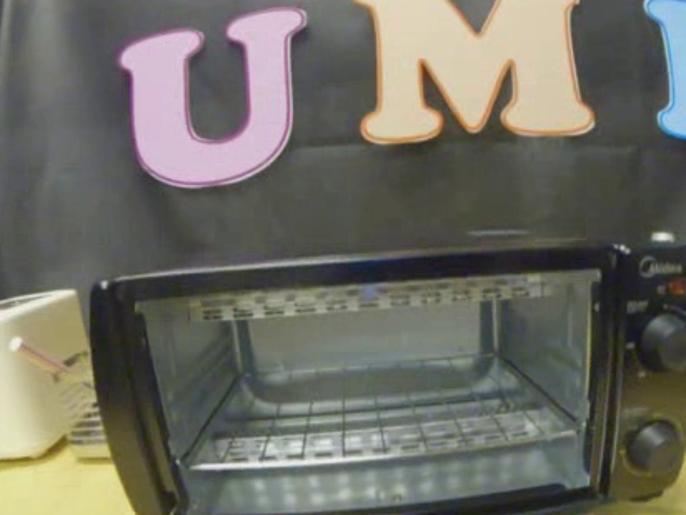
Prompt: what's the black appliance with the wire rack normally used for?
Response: It's used for toasting, baking or reheating food.

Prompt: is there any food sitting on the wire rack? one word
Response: No

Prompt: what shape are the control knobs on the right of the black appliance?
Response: Round

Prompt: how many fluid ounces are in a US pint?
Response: 16 fluid ounces

Prompt: Can you see whether the spot at (x=4, y=375) or point (x=573, y=247) is farther from the camera?
Response: spot at (x=4, y=375)

